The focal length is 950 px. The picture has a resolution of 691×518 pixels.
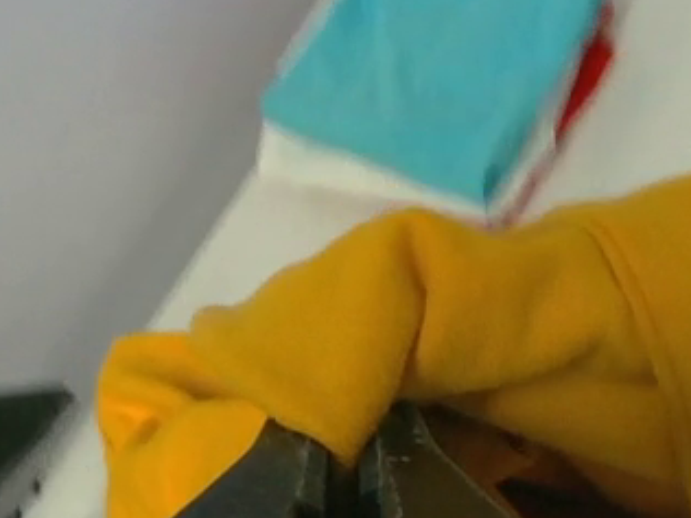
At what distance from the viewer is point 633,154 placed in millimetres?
673

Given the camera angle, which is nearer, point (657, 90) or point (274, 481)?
point (274, 481)

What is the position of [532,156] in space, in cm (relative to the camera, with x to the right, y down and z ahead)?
(13.4, -7.3, 67.6)

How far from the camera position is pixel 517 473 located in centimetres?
13.4

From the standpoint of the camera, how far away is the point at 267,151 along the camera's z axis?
2.643ft

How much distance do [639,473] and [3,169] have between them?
2.414 ft

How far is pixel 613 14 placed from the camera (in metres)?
0.74

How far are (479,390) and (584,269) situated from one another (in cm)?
2.1

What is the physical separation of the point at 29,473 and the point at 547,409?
1.318 ft

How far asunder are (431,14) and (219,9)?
9.18 inches

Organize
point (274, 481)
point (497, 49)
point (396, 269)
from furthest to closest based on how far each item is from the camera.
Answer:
1. point (497, 49)
2. point (396, 269)
3. point (274, 481)

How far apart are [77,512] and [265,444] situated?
752 millimetres

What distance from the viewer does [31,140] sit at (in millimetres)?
789

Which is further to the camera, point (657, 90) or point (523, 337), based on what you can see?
point (657, 90)

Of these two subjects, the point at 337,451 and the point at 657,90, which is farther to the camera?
the point at 657,90

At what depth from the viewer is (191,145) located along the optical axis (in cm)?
90.2

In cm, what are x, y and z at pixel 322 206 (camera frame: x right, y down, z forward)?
(-1.9, -4.4, 80.9)

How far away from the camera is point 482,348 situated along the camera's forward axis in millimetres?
120

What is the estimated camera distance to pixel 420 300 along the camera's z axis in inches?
4.72

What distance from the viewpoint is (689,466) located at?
0.12m

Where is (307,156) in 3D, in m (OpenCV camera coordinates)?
(-0.031, -0.083, 0.771)

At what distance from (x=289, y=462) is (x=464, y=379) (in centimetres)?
3.0

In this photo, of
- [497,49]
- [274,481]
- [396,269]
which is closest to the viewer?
[274,481]
